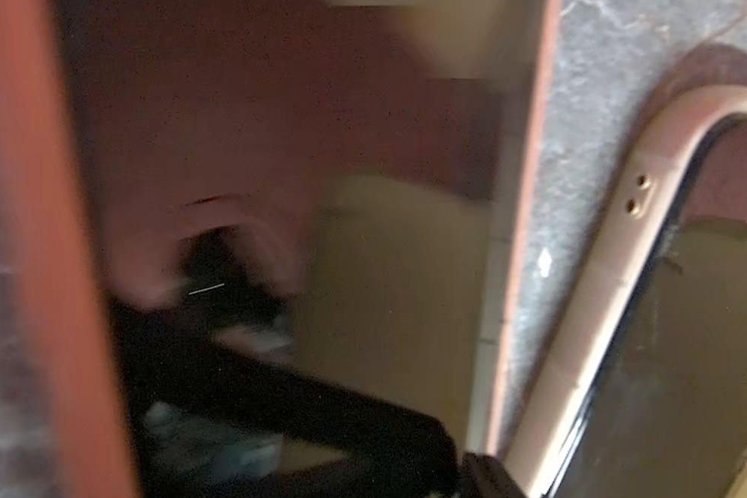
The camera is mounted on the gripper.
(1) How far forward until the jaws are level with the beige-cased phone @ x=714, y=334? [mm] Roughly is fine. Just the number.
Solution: 26
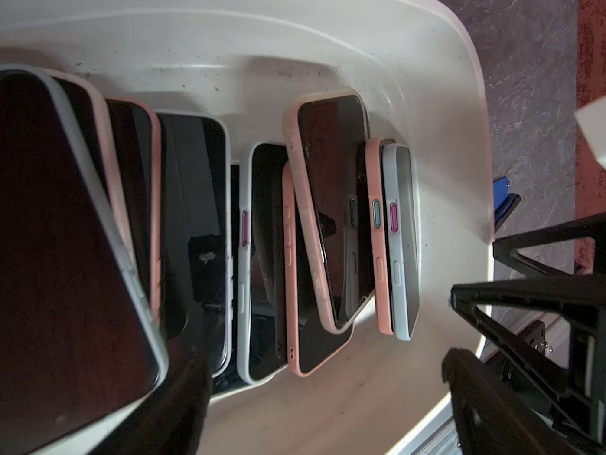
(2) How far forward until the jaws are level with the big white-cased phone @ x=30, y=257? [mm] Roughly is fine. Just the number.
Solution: 39
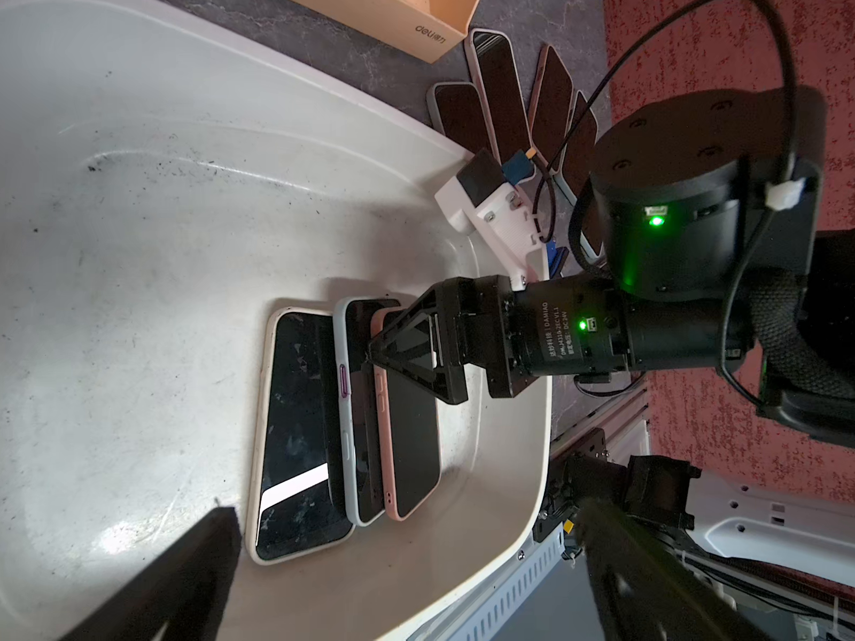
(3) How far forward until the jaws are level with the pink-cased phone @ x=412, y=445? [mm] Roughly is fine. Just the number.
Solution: 146
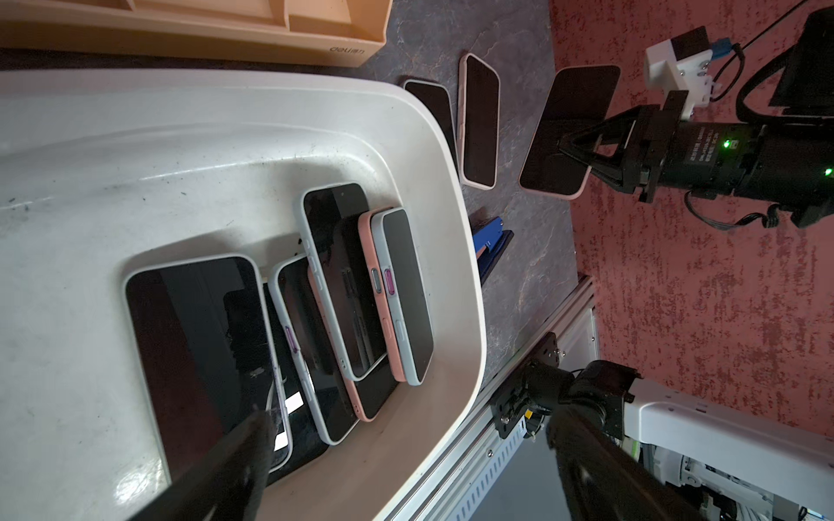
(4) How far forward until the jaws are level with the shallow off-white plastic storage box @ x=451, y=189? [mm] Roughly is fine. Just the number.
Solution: 198
